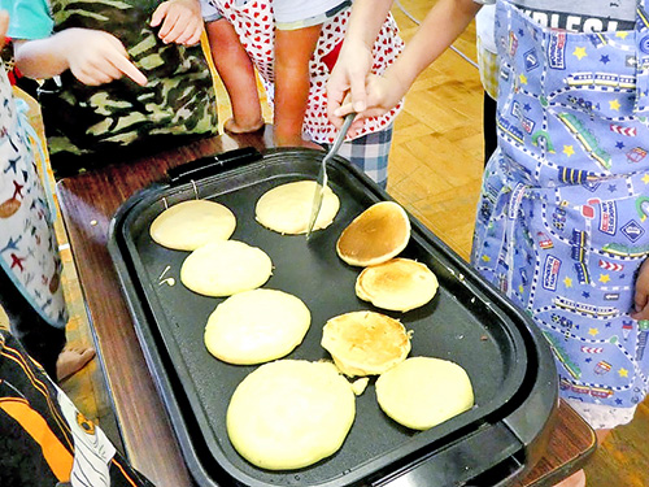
[request] Could you tell me the width of the golden brown pancake @ (290,414)? Give it in cm. Roughly is fine. Return JSON.
[reply] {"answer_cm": 12}
[request] From the image, estimate how long the griddle handle @ (212,165) really is. Give it in cm. Roughly is fine. Return JSON.
[reply] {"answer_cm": 11}
[request] What's the camera's distance to the golden brown pancake @ (290,414)? Give it in cm. Roughly is fine. Return JSON.
[reply] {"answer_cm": 83}
